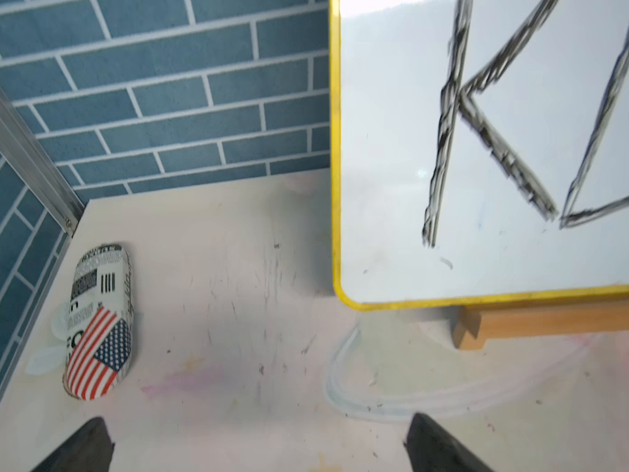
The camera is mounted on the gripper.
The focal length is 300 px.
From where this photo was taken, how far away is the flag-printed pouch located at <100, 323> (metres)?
Roughly 0.242 metres.
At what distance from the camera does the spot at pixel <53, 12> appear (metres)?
Roughly 0.280 metres.
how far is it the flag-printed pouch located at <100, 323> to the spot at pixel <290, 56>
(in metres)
Roughly 0.333 metres.
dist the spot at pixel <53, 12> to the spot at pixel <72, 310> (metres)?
Roughly 0.290 metres.
